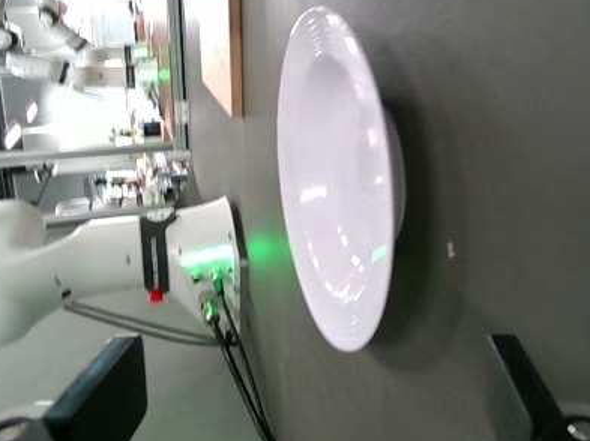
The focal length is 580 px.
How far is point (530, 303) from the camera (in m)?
0.236
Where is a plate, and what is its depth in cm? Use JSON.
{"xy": [340, 150], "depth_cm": 40.0}
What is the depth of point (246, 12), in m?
0.722
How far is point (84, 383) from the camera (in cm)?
12.3
